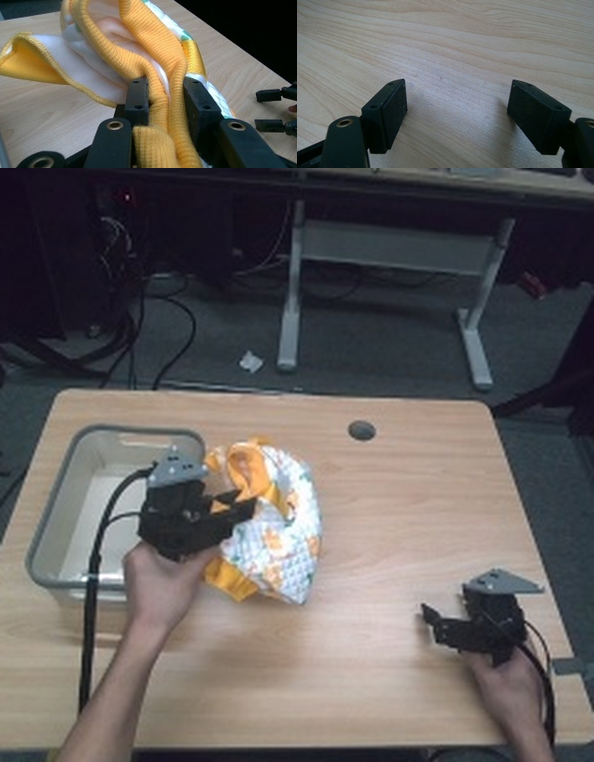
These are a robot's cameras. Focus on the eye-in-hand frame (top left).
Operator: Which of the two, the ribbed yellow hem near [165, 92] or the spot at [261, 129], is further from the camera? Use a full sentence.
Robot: Of the pair the ribbed yellow hem near [165, 92] and the spot at [261, 129], the one farther out is the spot at [261, 129].
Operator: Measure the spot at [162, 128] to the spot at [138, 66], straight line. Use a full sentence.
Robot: The spot at [162, 128] and the spot at [138, 66] are 4.2 cm apart.
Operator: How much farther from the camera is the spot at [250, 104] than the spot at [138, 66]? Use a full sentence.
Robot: How much farther the spot at [250, 104] is than the spot at [138, 66] from the camera: 27.1 cm.
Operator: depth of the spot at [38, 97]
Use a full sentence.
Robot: The range from the camera to the spot at [38, 97] is 28.7 cm.
